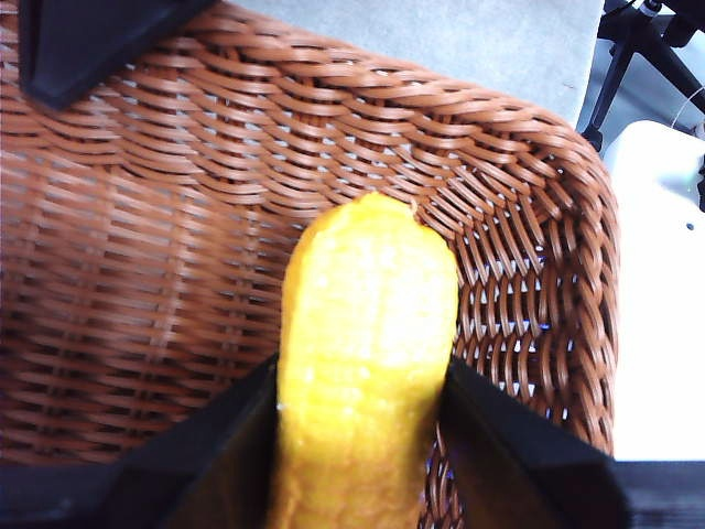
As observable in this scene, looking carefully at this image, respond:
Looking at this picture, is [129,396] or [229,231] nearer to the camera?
[129,396]

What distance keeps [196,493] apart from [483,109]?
0.502ft

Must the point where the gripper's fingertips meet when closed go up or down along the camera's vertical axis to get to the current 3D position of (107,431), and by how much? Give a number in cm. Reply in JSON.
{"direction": "down", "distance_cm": 3.0}

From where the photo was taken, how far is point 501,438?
0.283 feet

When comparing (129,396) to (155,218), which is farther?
(155,218)

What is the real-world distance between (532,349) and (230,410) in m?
0.126

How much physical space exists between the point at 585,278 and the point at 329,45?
11.8cm

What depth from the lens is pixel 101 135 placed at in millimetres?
191

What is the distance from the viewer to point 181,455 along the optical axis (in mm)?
81

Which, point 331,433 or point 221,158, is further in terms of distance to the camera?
point 221,158

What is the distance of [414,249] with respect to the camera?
0.103m

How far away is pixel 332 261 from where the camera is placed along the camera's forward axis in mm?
99

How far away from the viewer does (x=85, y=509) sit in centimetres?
5.2

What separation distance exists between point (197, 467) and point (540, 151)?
0.161m

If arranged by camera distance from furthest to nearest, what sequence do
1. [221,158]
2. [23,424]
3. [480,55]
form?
[480,55], [221,158], [23,424]

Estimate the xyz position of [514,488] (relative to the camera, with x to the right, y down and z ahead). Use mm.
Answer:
(25, 36, 82)

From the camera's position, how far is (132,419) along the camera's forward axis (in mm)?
175

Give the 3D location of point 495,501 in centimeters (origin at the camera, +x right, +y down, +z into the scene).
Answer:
(2.4, 4.2, 9.0)

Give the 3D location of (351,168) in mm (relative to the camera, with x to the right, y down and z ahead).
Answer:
(-4, -39, 202)

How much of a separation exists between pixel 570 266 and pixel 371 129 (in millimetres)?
87

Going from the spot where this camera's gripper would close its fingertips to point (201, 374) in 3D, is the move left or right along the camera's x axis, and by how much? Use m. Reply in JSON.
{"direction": "left", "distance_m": 0.060}

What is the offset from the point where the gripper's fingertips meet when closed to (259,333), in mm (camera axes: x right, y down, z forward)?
(-41, 0, 68)

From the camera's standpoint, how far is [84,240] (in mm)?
191

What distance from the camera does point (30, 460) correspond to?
166 millimetres

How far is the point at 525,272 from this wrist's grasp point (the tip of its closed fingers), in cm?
9.2

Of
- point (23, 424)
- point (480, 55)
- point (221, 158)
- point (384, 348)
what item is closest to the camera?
point (384, 348)

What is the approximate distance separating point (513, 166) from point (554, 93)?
7.90 inches
